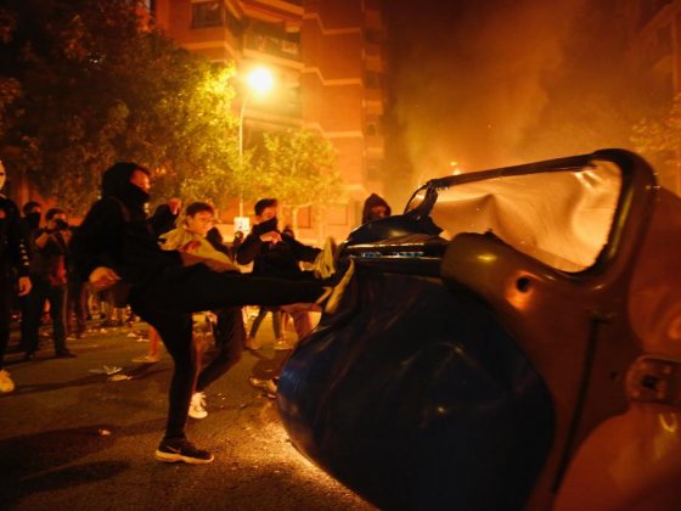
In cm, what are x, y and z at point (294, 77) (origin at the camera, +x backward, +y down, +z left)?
(-4065, -1328, 340)

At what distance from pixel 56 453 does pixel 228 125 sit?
18.0 metres

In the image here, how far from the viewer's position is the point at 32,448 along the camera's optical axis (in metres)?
3.74

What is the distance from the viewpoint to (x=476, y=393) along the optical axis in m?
1.58

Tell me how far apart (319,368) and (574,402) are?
92 centimetres

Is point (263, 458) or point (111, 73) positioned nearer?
point (263, 458)

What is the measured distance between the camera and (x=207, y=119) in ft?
62.0

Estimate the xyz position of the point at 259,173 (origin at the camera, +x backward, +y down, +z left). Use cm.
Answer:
(-2920, -440, 434)

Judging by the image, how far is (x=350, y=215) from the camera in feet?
152

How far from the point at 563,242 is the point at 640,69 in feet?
113

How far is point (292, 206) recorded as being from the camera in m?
33.8

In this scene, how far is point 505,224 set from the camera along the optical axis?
10.4 feet

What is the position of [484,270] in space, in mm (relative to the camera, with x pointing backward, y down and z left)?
(-1609, 45, -424)

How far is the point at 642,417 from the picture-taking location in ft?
5.51

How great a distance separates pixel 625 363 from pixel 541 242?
1275 millimetres

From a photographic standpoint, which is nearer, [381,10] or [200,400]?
[200,400]

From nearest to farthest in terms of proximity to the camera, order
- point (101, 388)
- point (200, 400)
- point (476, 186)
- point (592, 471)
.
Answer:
point (592, 471) → point (476, 186) → point (200, 400) → point (101, 388)

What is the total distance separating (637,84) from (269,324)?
1090 inches

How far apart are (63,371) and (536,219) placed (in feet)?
17.7

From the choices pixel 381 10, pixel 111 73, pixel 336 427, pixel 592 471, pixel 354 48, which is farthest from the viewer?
pixel 381 10

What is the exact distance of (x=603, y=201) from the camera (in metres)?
2.50

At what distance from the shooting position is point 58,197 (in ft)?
48.4
